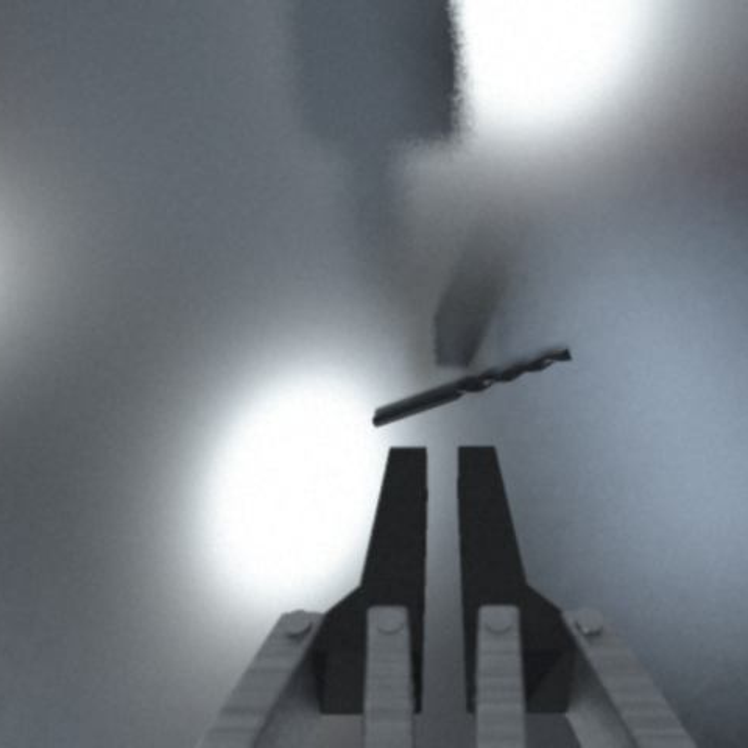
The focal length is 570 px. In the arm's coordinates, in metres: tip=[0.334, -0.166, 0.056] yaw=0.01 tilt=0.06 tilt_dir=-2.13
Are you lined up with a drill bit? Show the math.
Drill bit: at (471, 388)
Where the gripper would land: (444, 414)
Error right in the picture ≈ 0.008 m
Error up in the picture ≈ 0.011 m
Picture right, in the arm's axes = (cos(yaw), sin(yaw)) = (cos(0.01), sin(0.01)) = (1.000, 0.010)
Picture up, in the arm's axes = (-sin(yaw), cos(yaw)) = (-0.010, 1.000)
Move = error right · picture right + error up · picture up = 0.008 · (1.000, 0.010) + 0.011 · (-0.010, 1.000) = (0.008, 0.011) m
Goal = tip + move = (0.334, -0.166) + (0.008, 0.011) = (0.342, -0.155) m
Length of the move = √(0.008² + 0.011²) = 0.014 m
Lined up (within 0.02 m)? 0.014 < 0.02, so yes
